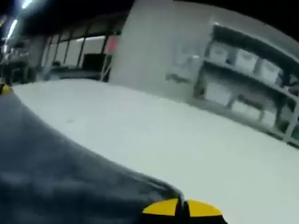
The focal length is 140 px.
Query: What is the distance between the camera and the spot at (226, 193)?
(a) 22 cm
(b) 13 cm
Result: b
Query: Farther one, the spot at (143, 118) or the spot at (121, 22)?
(a) the spot at (143, 118)
(b) the spot at (121, 22)
Result: b
Query: What's the depth to the spot at (75, 63)?
(a) 592 cm
(b) 390 cm
Result: b
Query: What's the camera's distance to the spot at (81, 48)?
(a) 1509 cm
(b) 750 cm
(c) 3035 cm
(d) 373 cm
Result: d
Query: Which is nearer to the camera, would you say: the spot at (154, 120) or the spot at (117, 46)?
(a) the spot at (154, 120)
(b) the spot at (117, 46)
Result: a
